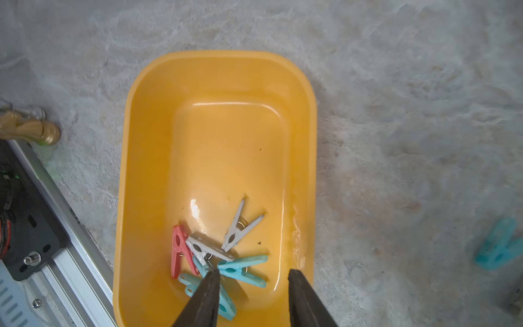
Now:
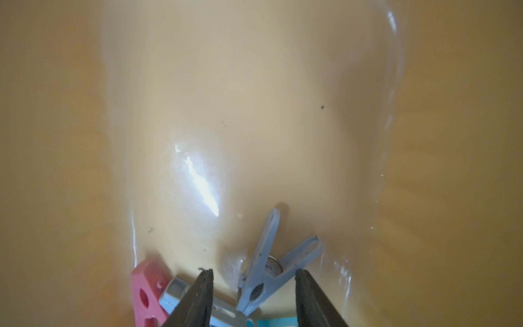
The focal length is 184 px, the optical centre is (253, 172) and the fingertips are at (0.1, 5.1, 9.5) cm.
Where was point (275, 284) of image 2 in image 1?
[241, 234]
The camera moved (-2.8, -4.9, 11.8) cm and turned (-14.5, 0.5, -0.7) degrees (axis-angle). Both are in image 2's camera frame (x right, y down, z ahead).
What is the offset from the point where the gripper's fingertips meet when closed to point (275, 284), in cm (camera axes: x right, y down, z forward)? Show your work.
In image 1: (241, 234)
Lens distortion: small
Without the rotation = (241, 234) rotated by (14.5, -0.5, 0.7) degrees = (240, 185)
Parallax in y = 185 - 284 = -99 px
Pixels from centre = 185 - 172 = 13 px
Depth = (focal length · move down - pixels from centre · move ahead) / parallax = (184 · (-4.9) - 13 · 11.8) / (-99) = (-901.6 - 153.4) / (-99) = -1055 / (-99) = 10.7 cm
Right of the camera ≈ 1.3 cm
Down from the camera ≈ 6.0 cm
From the fingertips = (right, down, depth) - fingertips = (1.3, 6.0, 10.7) - (0.1, 5.1, 9.5) = (1.2, 0.9, 1.2) cm
Between the fingers? maybe
